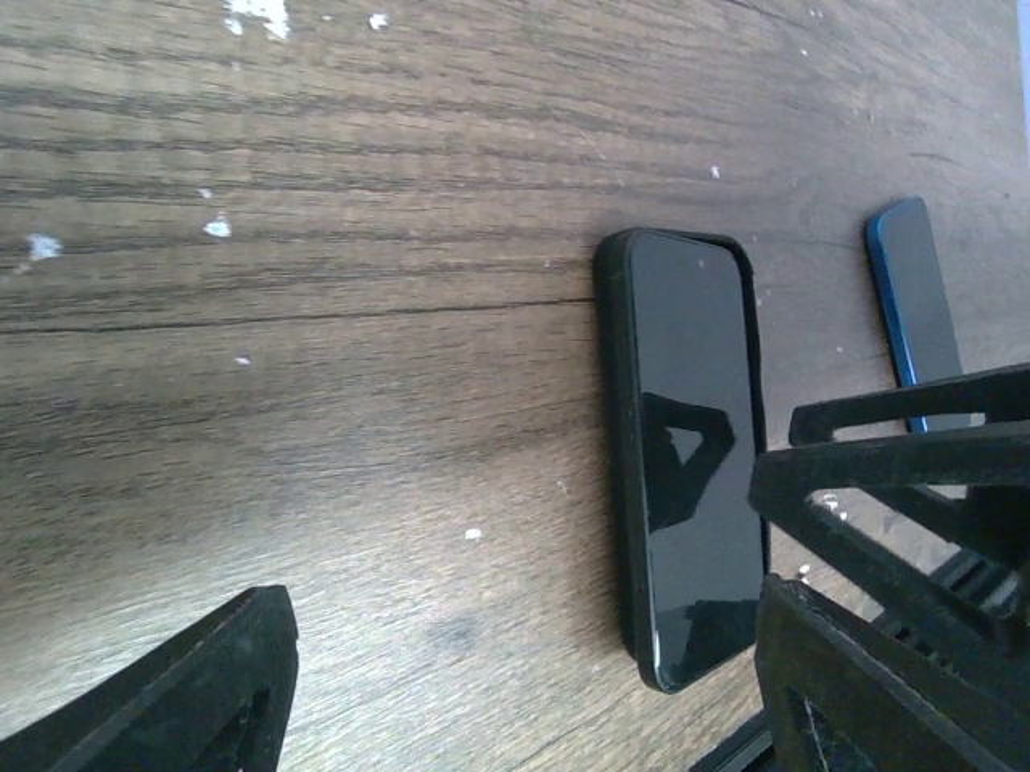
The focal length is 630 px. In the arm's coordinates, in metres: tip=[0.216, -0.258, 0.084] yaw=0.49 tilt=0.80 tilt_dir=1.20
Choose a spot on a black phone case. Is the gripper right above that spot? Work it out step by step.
Black phone case: pixel (613, 288)
Where the gripper would land: (334, 547)
Error right in the picture ≈ 0.090 m
Error up in the picture ≈ 0.075 m
Picture right, in the arm's axes = (cos(yaw), sin(yaw)) = (cos(0.49), sin(0.49)) = (0.882, 0.471)
Picture up, in the arm's axes = (-sin(yaw), cos(yaw)) = (-0.471, 0.882)
Move = error right × picture right + error up × picture up = 0.090 × (0.882, 0.471) + 0.075 × (-0.471, 0.882) = (0.044, 0.109) m
Goal = tip + move = (0.216, -0.258) + (0.044, 0.109) = (0.260, -0.149) m
Distance to move = √(0.044² + 0.109²) = 0.118 m
Lined up (within 0.02 m)? 0.118 ≥ 0.02, so no
